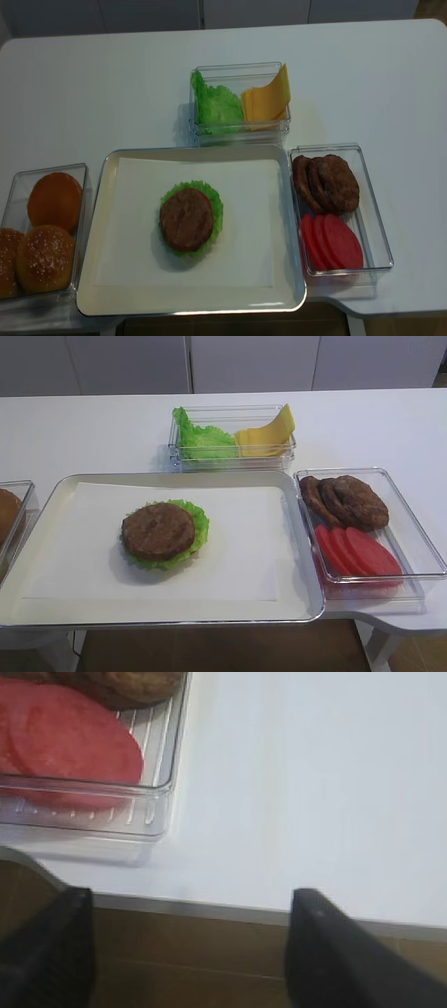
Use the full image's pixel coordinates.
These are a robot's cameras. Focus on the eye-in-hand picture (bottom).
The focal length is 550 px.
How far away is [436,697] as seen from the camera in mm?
392

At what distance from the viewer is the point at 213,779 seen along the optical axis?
1.120 feet

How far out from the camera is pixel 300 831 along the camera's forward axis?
32.4 centimetres

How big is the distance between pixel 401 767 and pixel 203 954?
80.2 centimetres

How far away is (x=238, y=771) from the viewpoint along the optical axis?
346 millimetres

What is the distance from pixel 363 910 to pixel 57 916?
0.23m

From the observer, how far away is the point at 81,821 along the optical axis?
1.019ft

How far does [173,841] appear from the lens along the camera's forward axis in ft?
1.03

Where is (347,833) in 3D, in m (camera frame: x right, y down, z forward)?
(0.072, -0.004, 0.325)

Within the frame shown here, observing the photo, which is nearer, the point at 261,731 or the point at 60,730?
the point at 60,730

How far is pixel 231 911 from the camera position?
0.30 metres

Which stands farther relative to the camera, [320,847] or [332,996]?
[320,847]

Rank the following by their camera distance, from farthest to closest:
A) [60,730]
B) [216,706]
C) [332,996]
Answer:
[216,706] > [60,730] > [332,996]

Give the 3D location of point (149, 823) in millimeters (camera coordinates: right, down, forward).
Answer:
(-44, -10, 319)

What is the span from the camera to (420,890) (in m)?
0.31

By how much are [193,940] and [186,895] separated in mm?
832
